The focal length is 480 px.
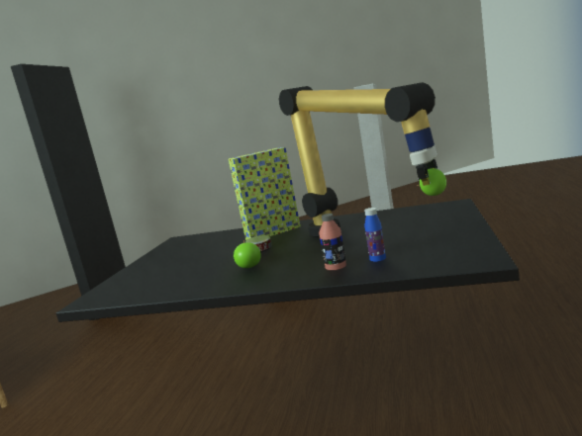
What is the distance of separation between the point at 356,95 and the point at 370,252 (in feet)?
1.38

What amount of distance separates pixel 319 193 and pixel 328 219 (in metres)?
0.34

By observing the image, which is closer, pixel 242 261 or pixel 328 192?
pixel 242 261

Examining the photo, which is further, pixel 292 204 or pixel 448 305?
pixel 448 305

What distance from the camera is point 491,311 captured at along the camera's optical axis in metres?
2.19

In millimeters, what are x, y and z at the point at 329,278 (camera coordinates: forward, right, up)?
(1195, 96, -152)

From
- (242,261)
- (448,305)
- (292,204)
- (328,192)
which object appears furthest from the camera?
(448,305)

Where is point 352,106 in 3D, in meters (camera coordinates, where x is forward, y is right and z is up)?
(1.280, 0.167, 0.301)

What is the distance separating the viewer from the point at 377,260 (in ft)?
4.09

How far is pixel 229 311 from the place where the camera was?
109.50 inches

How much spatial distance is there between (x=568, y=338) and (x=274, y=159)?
1360 millimetres

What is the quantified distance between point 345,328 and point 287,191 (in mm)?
907

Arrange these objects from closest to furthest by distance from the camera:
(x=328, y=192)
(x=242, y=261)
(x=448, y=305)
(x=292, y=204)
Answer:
(x=242, y=261) < (x=328, y=192) < (x=292, y=204) < (x=448, y=305)

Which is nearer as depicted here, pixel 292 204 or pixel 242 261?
pixel 242 261

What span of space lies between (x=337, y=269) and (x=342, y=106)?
450 millimetres

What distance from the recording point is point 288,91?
4.902ft

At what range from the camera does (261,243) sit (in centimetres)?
152.8

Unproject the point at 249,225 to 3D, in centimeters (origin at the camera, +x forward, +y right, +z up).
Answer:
(166.4, -14.3, -2.7)

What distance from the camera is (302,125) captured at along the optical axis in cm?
152.7

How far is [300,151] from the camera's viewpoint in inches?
61.24

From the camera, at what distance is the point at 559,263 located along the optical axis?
256.1 cm

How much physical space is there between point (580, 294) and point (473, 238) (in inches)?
50.67

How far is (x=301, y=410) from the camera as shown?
5.731ft
